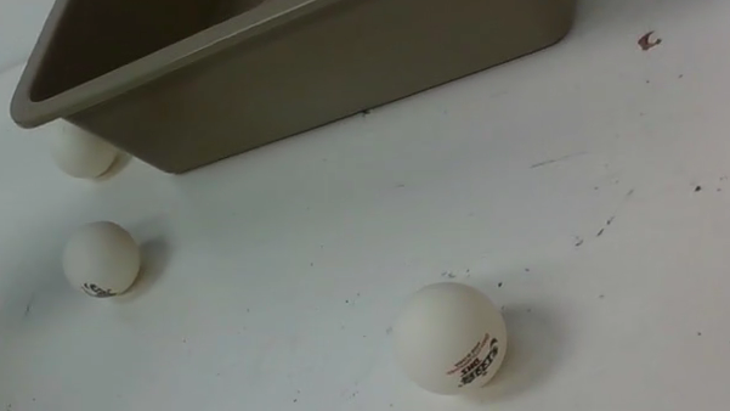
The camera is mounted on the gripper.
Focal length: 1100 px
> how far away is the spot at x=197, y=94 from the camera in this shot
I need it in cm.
54.1 cm
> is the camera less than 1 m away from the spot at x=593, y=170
yes
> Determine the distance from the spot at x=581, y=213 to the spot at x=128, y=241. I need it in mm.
248 mm
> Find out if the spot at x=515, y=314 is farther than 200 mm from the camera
yes
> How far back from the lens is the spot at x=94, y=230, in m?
0.566 m
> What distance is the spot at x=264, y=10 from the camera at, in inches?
19.1 in
